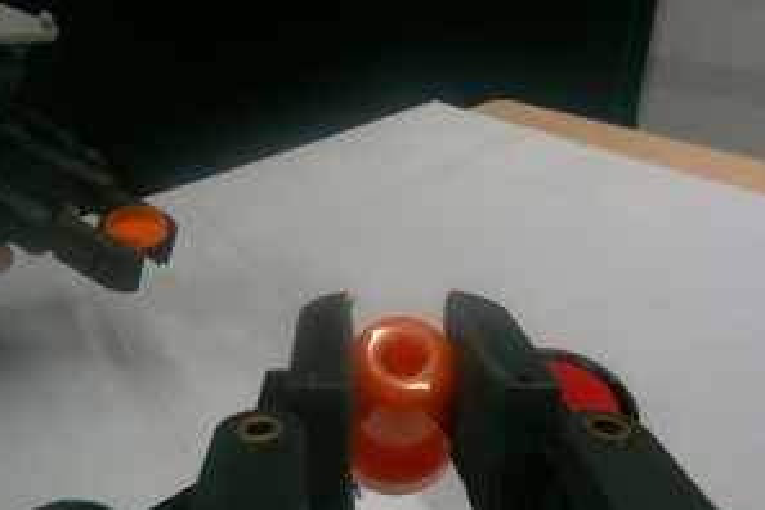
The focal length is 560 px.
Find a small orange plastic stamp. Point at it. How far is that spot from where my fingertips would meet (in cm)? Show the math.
Where the fingertips would meet: at (393, 351), depth ≈ 11.2 cm
Small orange plastic stamp: at (405, 359), depth ≈ 9.2 cm
Forward = object depth - fingertip depth = 9.2 - 11.2 = -2.0 cm
Right of the fingertips ≈ 0.0 cm
Down from the fingertips ≈ 0.0 cm
Total distance = sqrt(forward^2 + right^2 + down^2) = sqrt((-2.0)^2 + 0.0^2 + 0.0^2) = 2.0 cm
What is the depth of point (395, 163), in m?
0.48
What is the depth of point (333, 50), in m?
0.78
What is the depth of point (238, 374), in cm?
29.1
